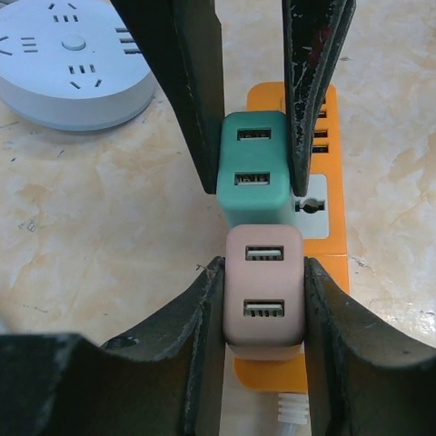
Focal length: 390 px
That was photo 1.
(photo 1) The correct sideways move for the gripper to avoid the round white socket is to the right.
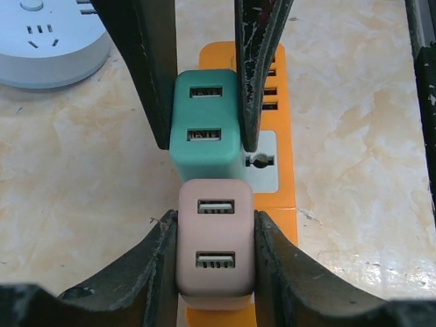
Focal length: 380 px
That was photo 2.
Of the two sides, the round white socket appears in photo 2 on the left.
